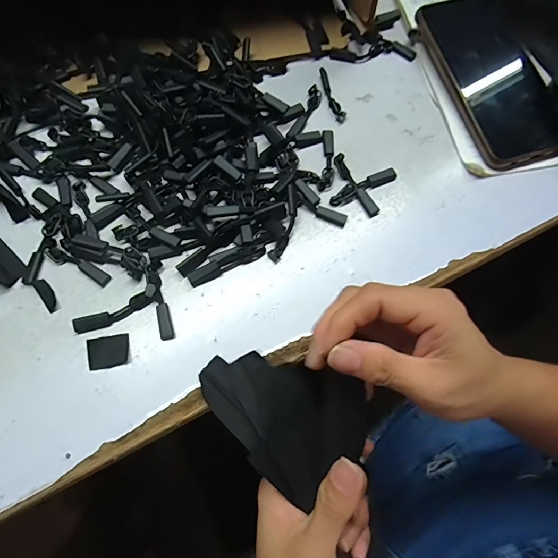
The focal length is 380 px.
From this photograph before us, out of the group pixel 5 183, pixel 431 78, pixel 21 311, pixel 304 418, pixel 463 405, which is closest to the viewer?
pixel 463 405

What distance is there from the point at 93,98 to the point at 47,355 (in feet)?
0.708

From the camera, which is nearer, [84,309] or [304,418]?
[304,418]

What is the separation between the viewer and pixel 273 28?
1.152 feet

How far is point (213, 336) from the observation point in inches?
10.14

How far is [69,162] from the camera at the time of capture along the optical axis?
0.983ft

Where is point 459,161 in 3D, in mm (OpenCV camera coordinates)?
(147, -96, 309)

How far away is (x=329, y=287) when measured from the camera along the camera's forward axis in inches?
10.61

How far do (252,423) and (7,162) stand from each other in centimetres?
27.7

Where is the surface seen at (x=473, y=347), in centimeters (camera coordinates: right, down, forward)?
(9.7, 3.4, 19.1)

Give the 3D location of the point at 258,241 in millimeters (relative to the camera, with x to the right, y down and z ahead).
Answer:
(-15, -28, 276)

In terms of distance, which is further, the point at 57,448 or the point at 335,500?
the point at 57,448

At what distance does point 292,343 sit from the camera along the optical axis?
256 millimetres

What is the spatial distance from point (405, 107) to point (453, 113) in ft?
0.129

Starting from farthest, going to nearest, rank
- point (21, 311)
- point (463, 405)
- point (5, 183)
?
point (5, 183)
point (21, 311)
point (463, 405)

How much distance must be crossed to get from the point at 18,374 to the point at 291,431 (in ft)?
0.595

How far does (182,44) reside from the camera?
335mm

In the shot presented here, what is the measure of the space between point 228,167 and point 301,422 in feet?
0.613

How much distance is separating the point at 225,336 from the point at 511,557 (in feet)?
0.834

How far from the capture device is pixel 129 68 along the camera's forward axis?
31.0cm

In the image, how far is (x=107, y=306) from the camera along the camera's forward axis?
26.3 centimetres

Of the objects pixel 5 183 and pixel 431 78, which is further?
pixel 431 78

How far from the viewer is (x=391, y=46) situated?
35.1 centimetres
